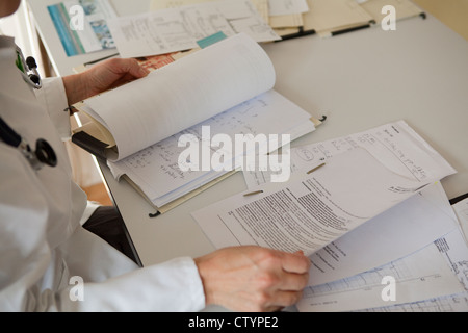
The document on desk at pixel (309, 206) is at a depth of 0.861 m.
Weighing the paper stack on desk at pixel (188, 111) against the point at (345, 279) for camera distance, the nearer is the point at (345, 279).
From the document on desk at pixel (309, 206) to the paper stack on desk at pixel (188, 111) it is 0.214 m.
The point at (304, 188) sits 0.885 m from the camera.
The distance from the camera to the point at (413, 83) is 1.062 m.
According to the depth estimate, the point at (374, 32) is 1.177 m from the camera.
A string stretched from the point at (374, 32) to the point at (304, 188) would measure 0.404 m.
